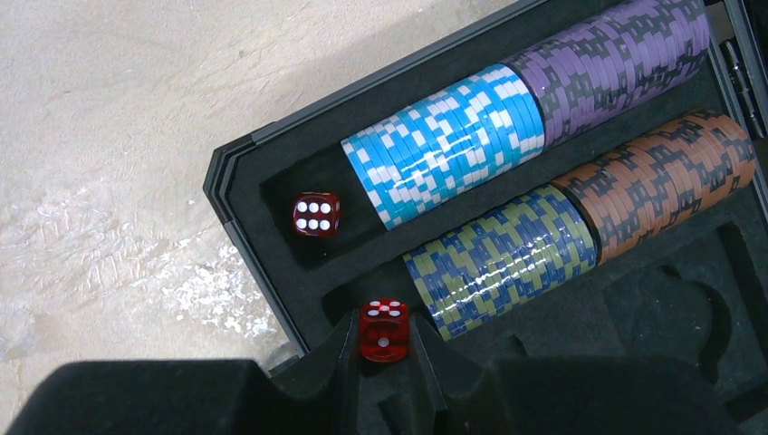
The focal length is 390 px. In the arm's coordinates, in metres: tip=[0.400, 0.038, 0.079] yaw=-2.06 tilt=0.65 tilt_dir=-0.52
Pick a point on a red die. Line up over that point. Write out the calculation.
Red die: at (385, 312)
Going straight down, the gripper lands at: (384, 319)
Offset right in the picture ≈ 0.000 m
Offset up in the picture ≈ 0.004 m
Picture right, in the arm's axes = (cos(yaw), sin(yaw)) = (cos(-2.06), sin(-2.06)) = (-0.470, -0.883)
Picture up, in the arm's axes = (-sin(yaw), cos(yaw)) = (0.883, -0.470)
Move = offset right × picture right + offset up × picture up = 0.000 × (-0.470, -0.883) + 0.004 × (0.883, -0.470) = (0.004, -0.002) m
Goal = tip + move = (0.400, 0.038) + (0.004, -0.002) = (0.404, 0.036) m
Distance to move = √(0.004² + (-0.002)²) = 0.004 m
Lined up before the move (within 0.02 m)? 0.004 < 0.02, so yes
